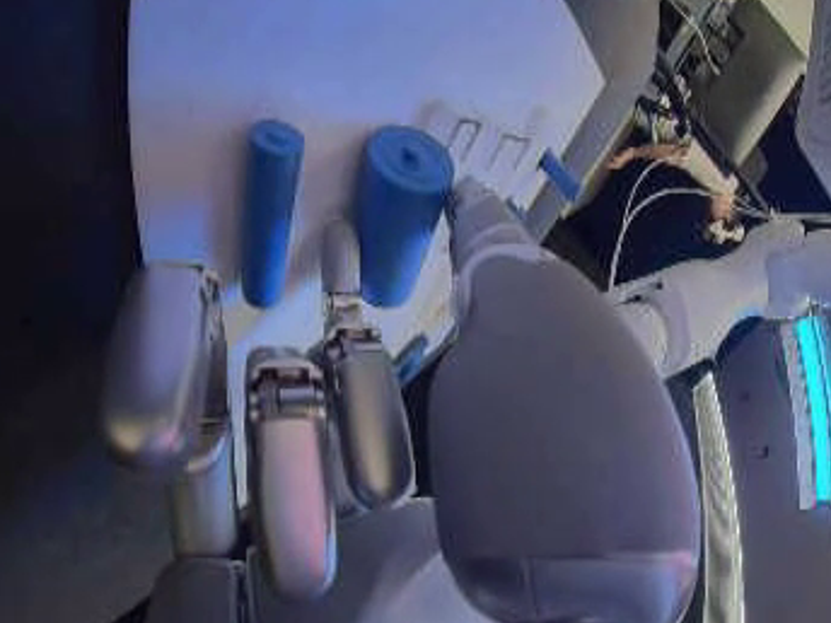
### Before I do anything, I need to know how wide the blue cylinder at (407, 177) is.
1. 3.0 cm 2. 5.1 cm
1. 3.0 cm

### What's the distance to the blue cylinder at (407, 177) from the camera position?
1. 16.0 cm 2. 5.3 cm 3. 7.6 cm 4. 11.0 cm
4. 11.0 cm

